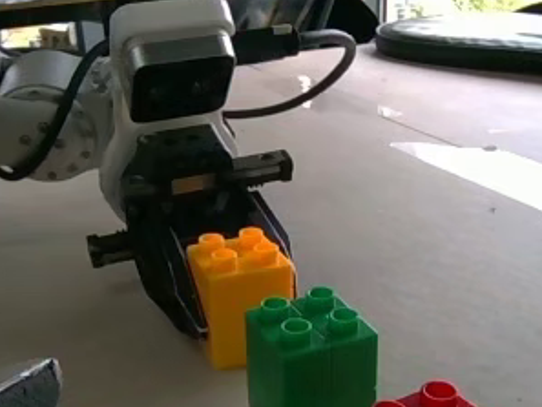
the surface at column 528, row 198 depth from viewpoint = 15.5 in
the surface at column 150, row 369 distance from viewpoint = 10.1 in
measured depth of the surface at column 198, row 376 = 9.9 in
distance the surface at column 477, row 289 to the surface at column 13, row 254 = 8.7 in
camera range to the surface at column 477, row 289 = 11.8 in
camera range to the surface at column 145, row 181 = 12.1 in
